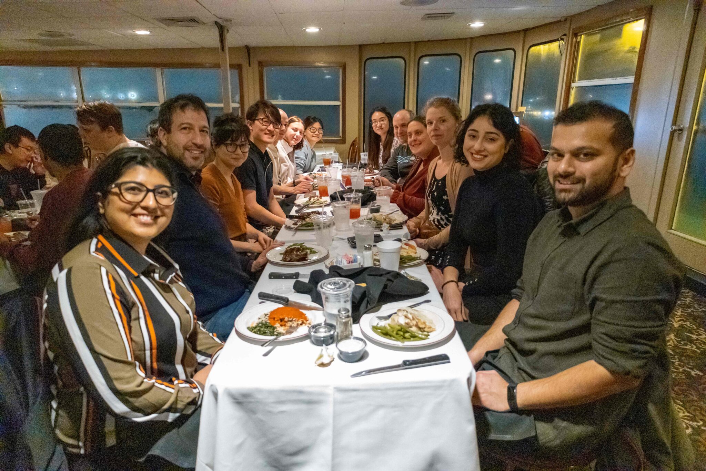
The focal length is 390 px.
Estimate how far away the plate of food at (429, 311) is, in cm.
117.6
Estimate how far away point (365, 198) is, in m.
3.053
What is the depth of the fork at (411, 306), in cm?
125.5
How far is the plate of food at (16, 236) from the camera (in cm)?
229.5
